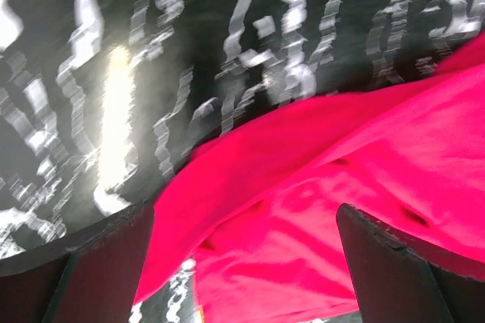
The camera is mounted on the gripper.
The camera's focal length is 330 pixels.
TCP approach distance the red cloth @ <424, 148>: 96 mm.
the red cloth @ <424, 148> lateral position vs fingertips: 140 mm to the right.
